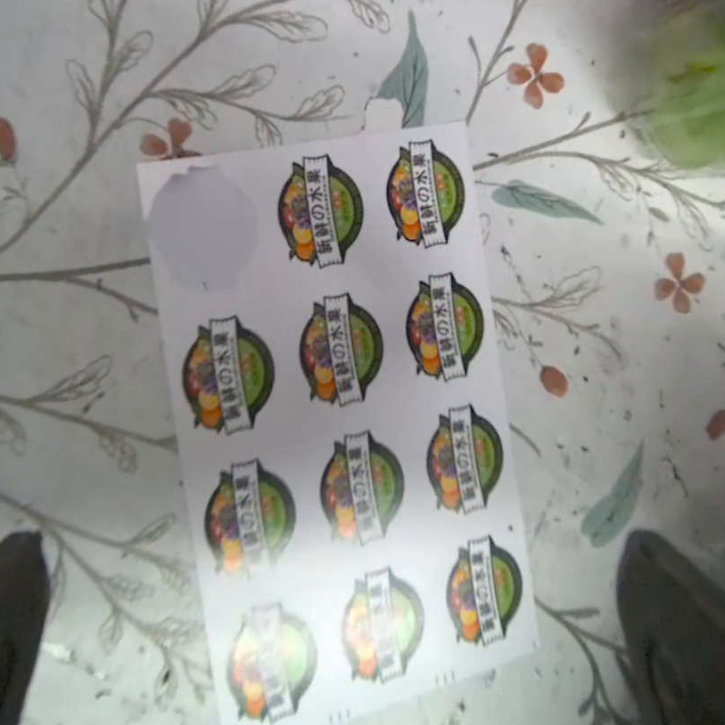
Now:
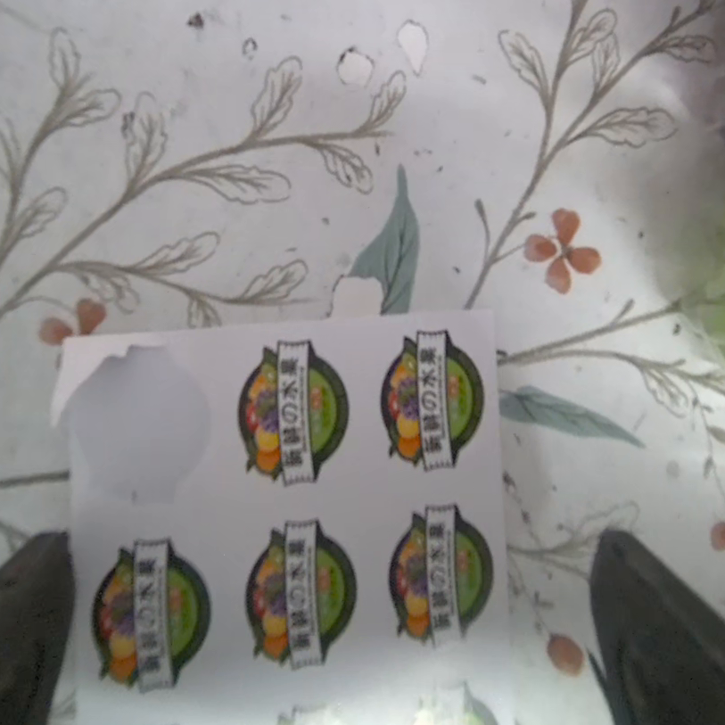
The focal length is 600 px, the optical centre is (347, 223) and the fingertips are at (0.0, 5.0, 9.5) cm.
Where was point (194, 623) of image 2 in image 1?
[263, 378]
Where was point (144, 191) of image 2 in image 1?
[213, 32]
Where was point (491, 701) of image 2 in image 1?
[492, 418]
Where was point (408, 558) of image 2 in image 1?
[419, 316]
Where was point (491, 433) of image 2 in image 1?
[472, 217]
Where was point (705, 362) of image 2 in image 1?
[645, 159]
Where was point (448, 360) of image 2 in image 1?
[435, 163]
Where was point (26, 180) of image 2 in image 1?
[120, 25]
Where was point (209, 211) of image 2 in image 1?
[265, 48]
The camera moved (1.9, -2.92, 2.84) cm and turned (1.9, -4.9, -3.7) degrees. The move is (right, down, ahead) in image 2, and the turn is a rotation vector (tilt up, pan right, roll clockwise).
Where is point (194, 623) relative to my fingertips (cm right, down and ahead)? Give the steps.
Match in image 1: (263, 378)
Lens distortion: small
With the camera's turn undone = (263, 378) rotated by (-1.9, 4.9, 3.7) degrees = (304, 394)
Disparity in y = 394 - 623 = -229 px
Pixels from centre = 394 - 223 = 171 px
Depth = (focal length * move down - pixels from centre * move ahead) / disparity = (600 * (-2.92) - 171 * 2.84) / (-229) = (-1752 - 485.64) / (-229) = -2237.64 / (-229) = 9.8 cm
Right of the camera ≈ -2.5 cm
Down from the camera ≈ 6.1 cm
Offset = (right, down, depth) - fingertips = (-2.5, 6.1, 9.8) - (0.0, 5.0, 9.5) = (-2.5, 1.1, 0.3) cm
Would the fingertips close on that exact spot? maybe
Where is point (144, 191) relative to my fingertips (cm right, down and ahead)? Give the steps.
Match in image 1: (213, 32)
Lens distortion: small, but non-square pixels can throw off triangulation
Estimated depth ≈ 9.9 cm
Right of the camera = (x - centre x) * depth / focal length = (144 - 347) * 9.9 / 600 = -3.3 cm
Down from the camera = (y - centre y) * depth / focal length = (191 - 223) * 9.9 / 600 = -0.5 cm
Offset = (right, down, depth) - fingertips = (-3.3, -0.5, 9.9) - (0.0, 5.0, 9.5) = (-3.3, -5.5, 0.4) cm
Would the fingertips close on that exact spot? no
